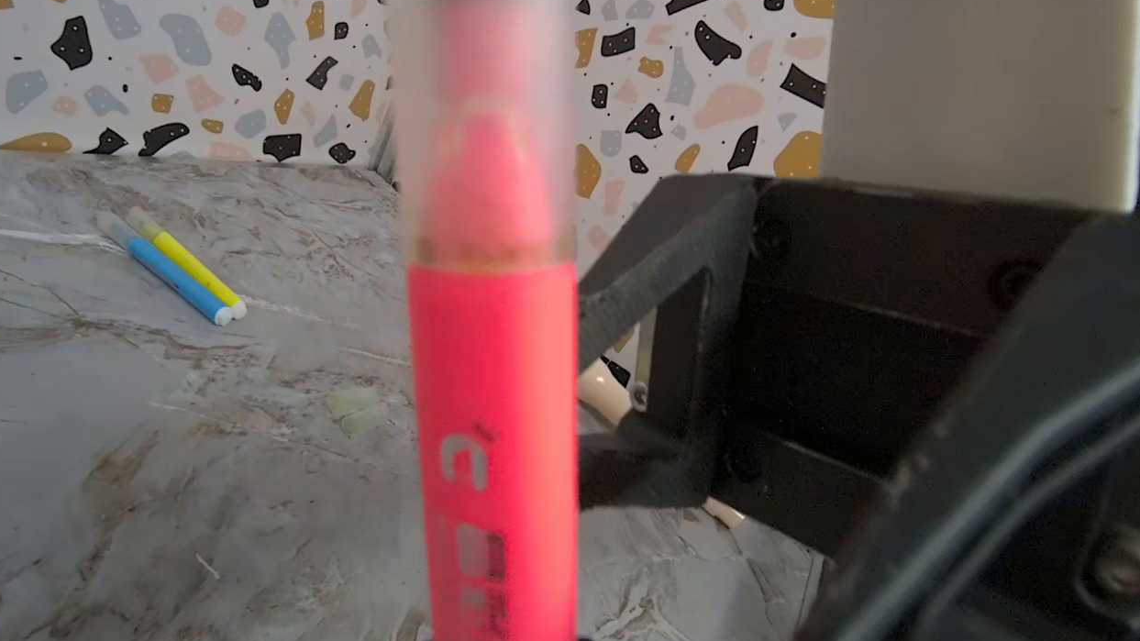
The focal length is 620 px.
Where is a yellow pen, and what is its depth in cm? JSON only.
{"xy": [141, 219], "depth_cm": 51.1}
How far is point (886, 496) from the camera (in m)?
0.062
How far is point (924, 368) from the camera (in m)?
0.111
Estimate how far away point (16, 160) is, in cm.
51.0
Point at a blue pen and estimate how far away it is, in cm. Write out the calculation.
Pixel: (203, 299)
Endpoints: (98, 214), (230, 321)
Span in pixels = √((230 − 98)² + (321 − 214)²) = 170 px
Physical span ≈ 13.9 cm
Distance from the camera = focal length × physical span ÷ span in pixels = 620 × 13.9 ÷ 170 = 50.7 cm
